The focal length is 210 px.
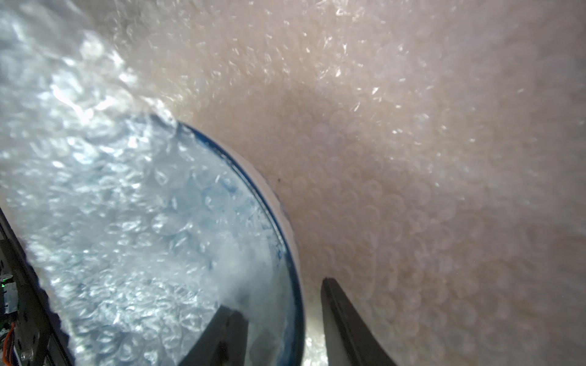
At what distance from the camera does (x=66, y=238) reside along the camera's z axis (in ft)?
0.296

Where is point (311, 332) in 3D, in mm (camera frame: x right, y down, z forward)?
(13, 77, 109)

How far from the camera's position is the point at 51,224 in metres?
0.087

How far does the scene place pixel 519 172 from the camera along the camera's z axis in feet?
0.262

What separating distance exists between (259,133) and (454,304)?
0.408 feet

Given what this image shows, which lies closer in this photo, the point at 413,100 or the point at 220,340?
the point at 220,340

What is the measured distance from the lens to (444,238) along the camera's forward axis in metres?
0.089

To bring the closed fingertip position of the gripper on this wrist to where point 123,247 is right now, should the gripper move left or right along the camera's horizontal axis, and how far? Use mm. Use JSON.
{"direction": "left", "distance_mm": 73}

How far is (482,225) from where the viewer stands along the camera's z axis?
0.084m

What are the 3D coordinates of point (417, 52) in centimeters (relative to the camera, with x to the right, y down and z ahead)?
(6.1, -5.5, 9.6)

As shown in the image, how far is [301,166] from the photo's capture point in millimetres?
118

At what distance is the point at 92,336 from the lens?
100 millimetres

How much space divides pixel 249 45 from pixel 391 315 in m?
0.164

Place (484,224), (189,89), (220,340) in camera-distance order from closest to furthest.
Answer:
(220,340)
(484,224)
(189,89)

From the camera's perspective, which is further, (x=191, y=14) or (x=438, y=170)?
(x=191, y=14)

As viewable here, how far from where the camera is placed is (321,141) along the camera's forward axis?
113mm

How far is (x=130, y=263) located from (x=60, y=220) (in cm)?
3.2

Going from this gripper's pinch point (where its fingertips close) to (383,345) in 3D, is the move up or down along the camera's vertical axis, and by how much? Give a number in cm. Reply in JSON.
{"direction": "down", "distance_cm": 2.2}

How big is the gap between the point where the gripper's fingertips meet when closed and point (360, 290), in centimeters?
3.6

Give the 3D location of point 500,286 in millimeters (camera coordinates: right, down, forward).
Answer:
(84, 40, 81)

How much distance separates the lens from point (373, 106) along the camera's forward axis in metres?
0.103

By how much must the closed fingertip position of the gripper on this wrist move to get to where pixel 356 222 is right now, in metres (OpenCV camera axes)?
(0.035, -0.030, 0.009)

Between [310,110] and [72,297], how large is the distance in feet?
0.484

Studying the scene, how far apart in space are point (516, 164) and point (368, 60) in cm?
7.5

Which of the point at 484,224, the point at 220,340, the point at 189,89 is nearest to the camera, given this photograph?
the point at 220,340

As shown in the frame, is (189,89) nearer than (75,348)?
No
